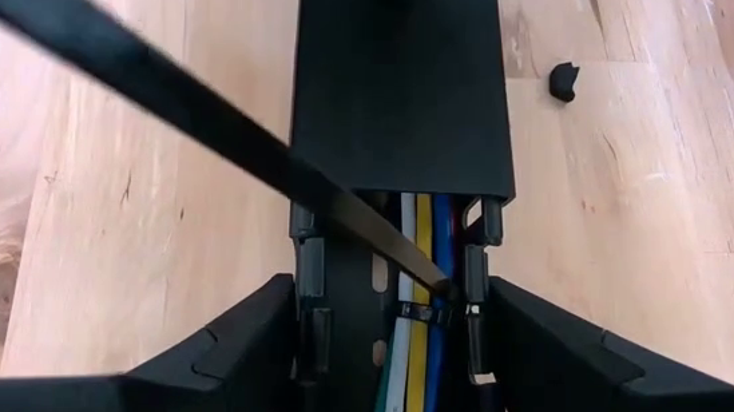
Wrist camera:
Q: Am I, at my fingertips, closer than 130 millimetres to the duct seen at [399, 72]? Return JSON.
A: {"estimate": true}
